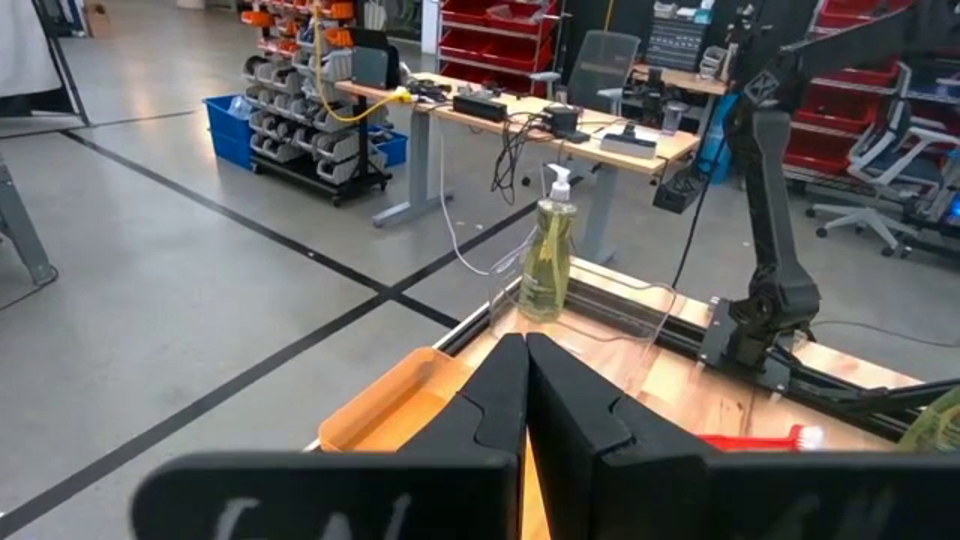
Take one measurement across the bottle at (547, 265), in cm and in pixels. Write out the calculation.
Physical size ≈ 24.0 cm
Edge pixels: (536, 322), (566, 170)
Size in the image = sqrt((566 - 536)^2 + (322 - 170)^2) = 155 px
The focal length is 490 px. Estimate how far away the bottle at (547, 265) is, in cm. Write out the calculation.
Depth = focal length * physical size / size in the image = 490 * 24.0 / 155 = 75.9 cm
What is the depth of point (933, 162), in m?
3.269
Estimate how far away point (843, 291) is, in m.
2.790
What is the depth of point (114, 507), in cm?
132.1
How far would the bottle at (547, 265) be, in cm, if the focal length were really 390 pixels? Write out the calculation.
Depth = focal length * physical size / size in the image = 390 * 24.0 / 155 = 60.4 cm
